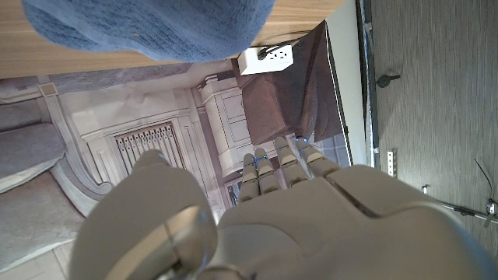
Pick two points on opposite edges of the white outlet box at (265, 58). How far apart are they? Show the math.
True span ≈ 14.8 cm
Edge pixels: (238, 62), (292, 56)
Span in the image = √((292 − 238)² + (62 − 56)²) = 54 px
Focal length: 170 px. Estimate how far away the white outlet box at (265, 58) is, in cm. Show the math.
Distance from the camera = focal length × true span / span in the image = 170 × 14.8 / 54 = 46.6 cm
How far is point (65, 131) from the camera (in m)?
0.400
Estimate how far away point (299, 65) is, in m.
0.565
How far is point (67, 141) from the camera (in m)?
0.402
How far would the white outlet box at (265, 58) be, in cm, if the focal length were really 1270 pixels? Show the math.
Distance from the camera = focal length × true span / span in the image = 1270 × 14.8 / 54 = 348.1 cm
